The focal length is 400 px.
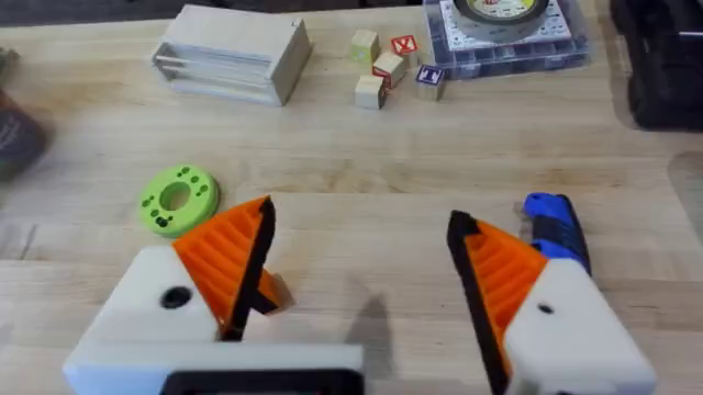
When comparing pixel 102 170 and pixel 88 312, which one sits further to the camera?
pixel 102 170

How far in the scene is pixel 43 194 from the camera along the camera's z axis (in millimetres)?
508

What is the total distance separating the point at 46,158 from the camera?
0.536 m

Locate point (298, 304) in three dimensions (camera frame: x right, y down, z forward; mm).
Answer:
(-59, 115, 406)

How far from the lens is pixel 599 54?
20.21 inches

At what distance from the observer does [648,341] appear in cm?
35.5

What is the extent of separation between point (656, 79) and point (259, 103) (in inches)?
18.03

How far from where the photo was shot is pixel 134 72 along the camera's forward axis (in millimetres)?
596

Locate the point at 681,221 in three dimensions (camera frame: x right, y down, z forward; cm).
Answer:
(32.6, 3.0, 40.2)

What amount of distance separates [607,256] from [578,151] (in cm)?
12.2

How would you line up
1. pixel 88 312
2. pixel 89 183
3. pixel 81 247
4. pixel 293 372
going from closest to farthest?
pixel 293 372 → pixel 88 312 → pixel 81 247 → pixel 89 183

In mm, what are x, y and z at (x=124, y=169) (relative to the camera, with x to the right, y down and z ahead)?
(-296, -28, 513)

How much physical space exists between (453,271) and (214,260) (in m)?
0.293

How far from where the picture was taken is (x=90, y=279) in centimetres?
44.5

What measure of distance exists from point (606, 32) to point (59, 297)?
2.419 feet

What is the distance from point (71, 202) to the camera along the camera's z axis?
19.60 inches

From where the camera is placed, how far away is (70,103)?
0.581 meters

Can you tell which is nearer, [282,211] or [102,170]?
[282,211]

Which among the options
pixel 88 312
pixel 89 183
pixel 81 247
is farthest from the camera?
pixel 89 183

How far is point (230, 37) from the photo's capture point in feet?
1.732

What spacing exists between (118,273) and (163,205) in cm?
8.7

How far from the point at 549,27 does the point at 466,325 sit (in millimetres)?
374

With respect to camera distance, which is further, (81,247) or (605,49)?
(605,49)
